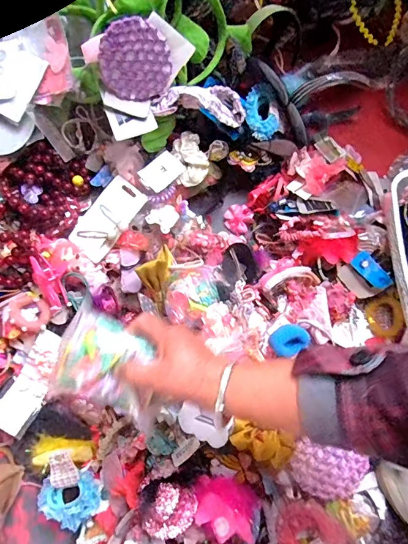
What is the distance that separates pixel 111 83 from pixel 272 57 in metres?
0.369

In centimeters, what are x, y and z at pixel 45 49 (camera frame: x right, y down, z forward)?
(-22.5, -31.5, 53.4)

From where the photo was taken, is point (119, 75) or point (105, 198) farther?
point (105, 198)

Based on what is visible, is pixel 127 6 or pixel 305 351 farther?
pixel 127 6

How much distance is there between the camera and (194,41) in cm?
54.1

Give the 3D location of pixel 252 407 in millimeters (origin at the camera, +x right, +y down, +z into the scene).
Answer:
(42, 118, 332)

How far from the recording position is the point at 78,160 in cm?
61.2

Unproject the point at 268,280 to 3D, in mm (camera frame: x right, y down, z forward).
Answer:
(99, 14, 585)

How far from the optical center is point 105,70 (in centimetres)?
50.6

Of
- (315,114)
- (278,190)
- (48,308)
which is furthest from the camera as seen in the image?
(315,114)

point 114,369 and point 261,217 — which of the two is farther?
point 261,217

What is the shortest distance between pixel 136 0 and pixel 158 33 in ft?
0.175

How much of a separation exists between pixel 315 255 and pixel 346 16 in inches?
17.36

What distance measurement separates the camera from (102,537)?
1.609 feet

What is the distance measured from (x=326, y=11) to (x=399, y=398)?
27.44 inches

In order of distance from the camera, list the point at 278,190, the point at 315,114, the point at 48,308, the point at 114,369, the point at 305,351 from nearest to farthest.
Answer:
the point at 305,351, the point at 114,369, the point at 48,308, the point at 278,190, the point at 315,114

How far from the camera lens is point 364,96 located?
698mm

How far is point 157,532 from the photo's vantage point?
466mm

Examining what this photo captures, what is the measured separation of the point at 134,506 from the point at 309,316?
0.336 meters

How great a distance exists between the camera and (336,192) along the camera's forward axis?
0.622 m

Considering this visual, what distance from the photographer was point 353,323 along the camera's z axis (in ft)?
1.855

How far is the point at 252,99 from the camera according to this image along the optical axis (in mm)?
617

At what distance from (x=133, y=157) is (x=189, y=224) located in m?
0.144
